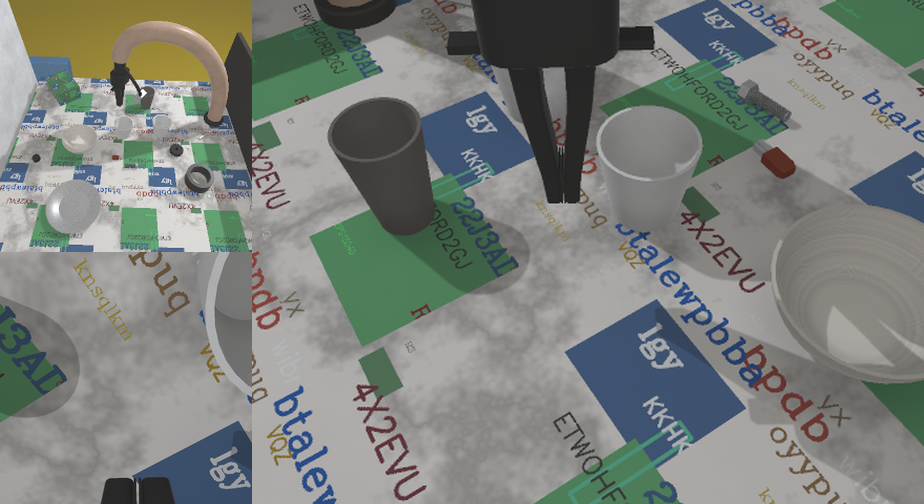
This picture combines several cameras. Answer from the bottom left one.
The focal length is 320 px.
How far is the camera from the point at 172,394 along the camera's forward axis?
206 millimetres

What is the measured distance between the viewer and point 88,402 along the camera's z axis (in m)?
0.209

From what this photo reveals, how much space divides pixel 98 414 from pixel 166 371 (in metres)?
0.053

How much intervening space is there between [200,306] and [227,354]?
0.221ft

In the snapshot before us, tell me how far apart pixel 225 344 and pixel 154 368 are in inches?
2.83

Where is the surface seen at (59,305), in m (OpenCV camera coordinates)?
(-0.038, -0.041, 0.183)

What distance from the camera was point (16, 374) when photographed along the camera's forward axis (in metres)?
0.201

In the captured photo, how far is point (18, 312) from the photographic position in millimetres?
185

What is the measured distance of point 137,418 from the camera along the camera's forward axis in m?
0.214

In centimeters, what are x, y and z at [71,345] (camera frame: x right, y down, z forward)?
(-3.2, -1.9, 19.3)

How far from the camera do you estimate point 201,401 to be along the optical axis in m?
0.208

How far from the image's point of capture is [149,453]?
0.226m

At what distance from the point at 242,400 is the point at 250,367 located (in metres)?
0.080

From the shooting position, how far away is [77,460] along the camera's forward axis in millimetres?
229

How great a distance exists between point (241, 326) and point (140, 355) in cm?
6.0

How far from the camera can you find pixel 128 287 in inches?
7.02

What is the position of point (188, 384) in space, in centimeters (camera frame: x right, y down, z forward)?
(4.0, 0.4, 20.3)
